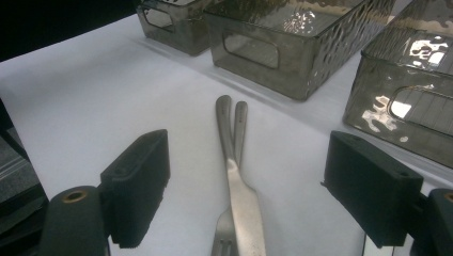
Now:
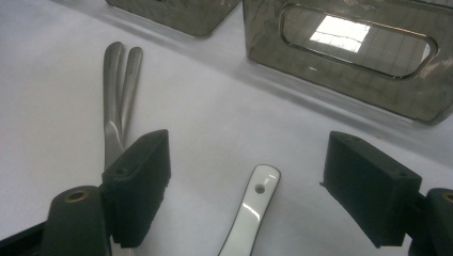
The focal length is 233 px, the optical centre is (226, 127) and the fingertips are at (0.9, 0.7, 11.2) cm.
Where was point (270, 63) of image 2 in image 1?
[368, 130]
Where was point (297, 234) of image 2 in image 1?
out of view
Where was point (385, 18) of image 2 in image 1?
out of view
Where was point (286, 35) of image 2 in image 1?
[393, 110]
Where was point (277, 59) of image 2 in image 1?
[375, 127]
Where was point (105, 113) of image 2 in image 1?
[223, 152]
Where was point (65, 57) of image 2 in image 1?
[181, 101]
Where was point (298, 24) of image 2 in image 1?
[408, 102]
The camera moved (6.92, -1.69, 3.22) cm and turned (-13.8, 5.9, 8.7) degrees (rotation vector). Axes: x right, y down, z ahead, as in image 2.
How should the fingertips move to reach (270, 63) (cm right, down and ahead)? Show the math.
Match in image 1: (368, 130)
Lens distortion: small
Without the rotation = (368, 130) rotated by (13.8, -5.9, -8.7) degrees = (336, 55)
Parallax in x = 336 - 270 = 66 px
Pixels from centre = 336 - 226 = 110 px
Depth = (focal length * move right - pixels from centre * move ahead) / parallax = (233 * 6.92 - 110 * 3.22) / 66 = (1612.36 - 354.2) / 66 = 1258.16 / 66 = 19.1 cm
Right of the camera = (x - centre x) * depth / focal length = (270 - 226) * 19.1 / 233 = 3.6 cm
Down from the camera = (y - centre y) * depth / focal length = (63 - 127) * 19.1 / 233 = -5.2 cm
From the fingertips = (right, down, depth) - fingertips = (3.6, -5.2, 19.1) - (0.9, 0.7, 11.2) = (2.7, -5.9, 7.9) cm
Between the fingers? no
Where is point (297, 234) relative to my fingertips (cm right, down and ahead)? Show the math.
Match in image 1: out of view, so can't triangulate
Estimated depth ≈ 13.4 cm
Right of the camera = (x - centre x) * depth / focal length = (297 - 226) * 13.4 / 233 = 4.1 cm
Down from the camera = (y - centre y) * depth / focal length = (234 - 127) * 13.4 / 233 = 6.2 cm
From the fingertips = (right, down, depth) - fingertips = (4.1, 6.2, 13.4) - (0.9, 0.7, 11.2) = (3.2, 5.5, 2.2) cm
Between the fingers? no
